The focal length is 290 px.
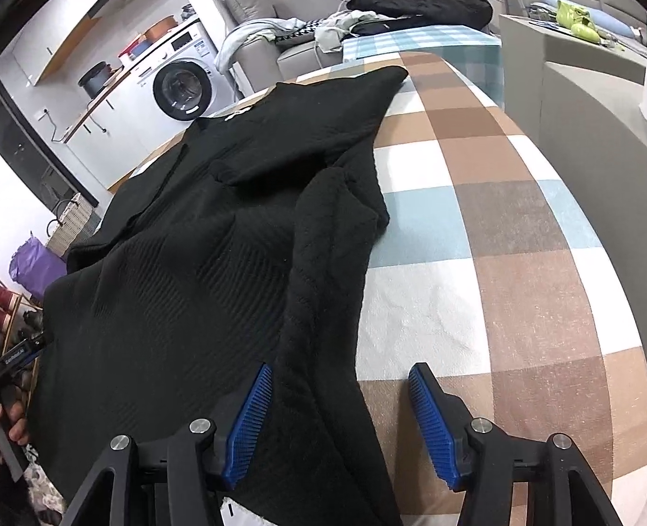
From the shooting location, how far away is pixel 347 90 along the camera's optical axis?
0.33 metres

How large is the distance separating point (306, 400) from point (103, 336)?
0.775 feet

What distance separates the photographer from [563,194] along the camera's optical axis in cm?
15.3

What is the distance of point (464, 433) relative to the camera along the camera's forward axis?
66 millimetres

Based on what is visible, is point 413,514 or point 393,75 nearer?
point 413,514

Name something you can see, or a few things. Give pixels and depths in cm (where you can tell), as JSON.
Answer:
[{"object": "grey sofa", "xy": [610, 128]}, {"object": "checked tablecloth", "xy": [491, 265], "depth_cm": 14.4}]

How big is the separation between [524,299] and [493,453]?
100mm

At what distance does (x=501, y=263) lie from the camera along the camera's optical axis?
142 millimetres

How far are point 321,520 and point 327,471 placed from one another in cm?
2.7

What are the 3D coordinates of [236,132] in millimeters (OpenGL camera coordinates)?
(-121, 184, -362)

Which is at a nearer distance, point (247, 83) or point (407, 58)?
point (407, 58)

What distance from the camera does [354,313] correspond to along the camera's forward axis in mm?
147

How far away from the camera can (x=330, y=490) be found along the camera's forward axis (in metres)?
0.10

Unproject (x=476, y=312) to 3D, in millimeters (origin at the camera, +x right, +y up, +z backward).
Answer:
(78, -23, -132)

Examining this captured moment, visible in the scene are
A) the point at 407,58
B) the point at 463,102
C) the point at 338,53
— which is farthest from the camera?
the point at 338,53

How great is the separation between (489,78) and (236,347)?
1.23 m

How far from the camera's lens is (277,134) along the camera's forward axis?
1.013 ft

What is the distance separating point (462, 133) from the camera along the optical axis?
0.729ft
